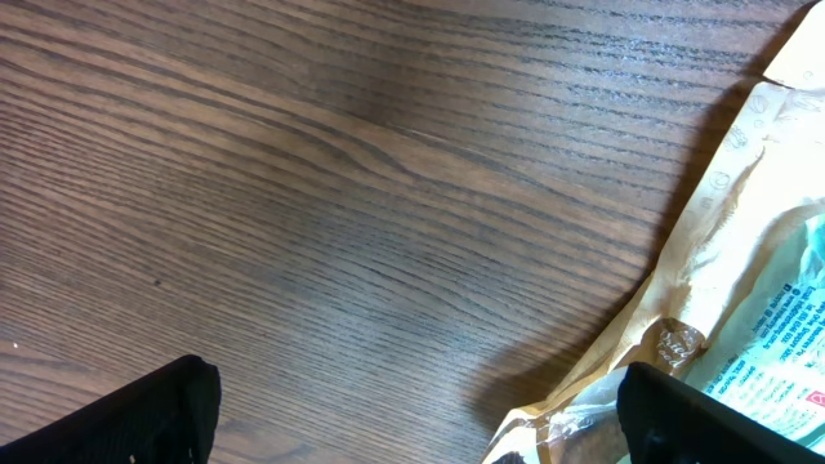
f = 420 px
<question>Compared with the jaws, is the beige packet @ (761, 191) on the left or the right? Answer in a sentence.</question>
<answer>To line up with the beige packet @ (761, 191), the gripper must shift right.</answer>
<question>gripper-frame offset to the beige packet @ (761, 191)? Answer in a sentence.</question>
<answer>The fingertips will meet the beige packet @ (761, 191) after a gripper-frame move of 4.2 in right, 1.1 in up and 1.9 in forward.</answer>
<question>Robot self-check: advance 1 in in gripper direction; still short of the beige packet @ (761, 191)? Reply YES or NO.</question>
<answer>YES.</answer>
